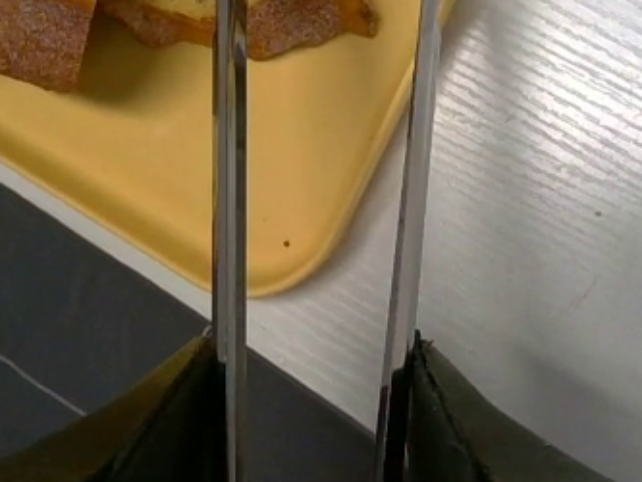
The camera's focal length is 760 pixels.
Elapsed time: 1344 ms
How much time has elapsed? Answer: 1344 ms
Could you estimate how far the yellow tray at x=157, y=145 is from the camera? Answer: 23.9 cm.
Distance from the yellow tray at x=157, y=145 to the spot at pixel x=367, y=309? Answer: 8.4 cm.
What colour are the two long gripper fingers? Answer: The gripper fingers are silver.
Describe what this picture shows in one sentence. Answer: Two metal gripper fingers reach over a yellow tray holding brown, bread-like pieces, which sits on a pale surface beside a dark area.
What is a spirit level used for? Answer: A spirit level is used to check whether a surface is perfectly horizontal or vertical.
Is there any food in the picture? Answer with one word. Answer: Yes
